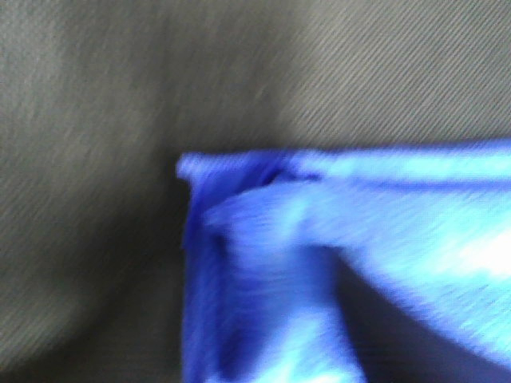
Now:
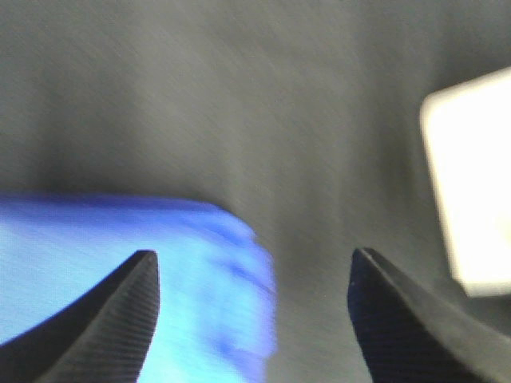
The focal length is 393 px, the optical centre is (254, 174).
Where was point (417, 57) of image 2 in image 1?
out of view
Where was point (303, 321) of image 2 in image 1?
out of view
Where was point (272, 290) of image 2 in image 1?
out of view
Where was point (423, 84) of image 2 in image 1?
out of view
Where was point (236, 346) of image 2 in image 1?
out of view
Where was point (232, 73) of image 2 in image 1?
out of view
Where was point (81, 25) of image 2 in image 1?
out of view
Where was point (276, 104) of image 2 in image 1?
out of view
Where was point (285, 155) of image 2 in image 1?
out of view
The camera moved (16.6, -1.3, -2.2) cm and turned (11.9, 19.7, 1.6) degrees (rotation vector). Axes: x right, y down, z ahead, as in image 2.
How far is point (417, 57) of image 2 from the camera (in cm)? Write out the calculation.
Same point in image 1: out of view, so can't triangulate
Depth by eye ≈ 40.5 cm
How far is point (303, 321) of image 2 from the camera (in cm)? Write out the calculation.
Same point in image 1: out of view, so can't triangulate
Depth by eye ≈ 30.0 cm
